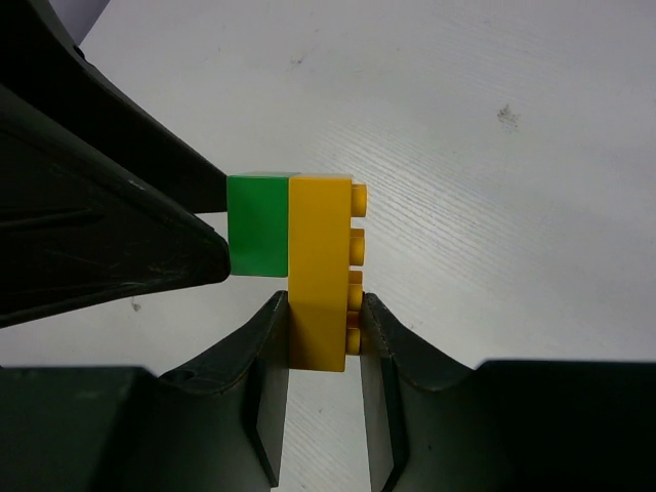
In the comparison between the green brick at pixel (259, 226) and the spot at pixel (92, 62), the closer to the camera is the green brick at pixel (259, 226).
When the longer yellow brick at pixel (320, 272) and the spot at pixel (286, 468) are compared by distance to the camera, the closer is the longer yellow brick at pixel (320, 272).
The camera sees the spot at pixel (474, 69) at a depth of 32.4cm.
Comparing how far the spot at pixel (341, 356) and the spot at pixel (416, 255) are from the camera, the nearer is the spot at pixel (341, 356).
The range from the camera to the spot at pixel (318, 268) is 12.5cm.
In camera coordinates, the spot at pixel (609, 56) has a depth of 29.5cm.
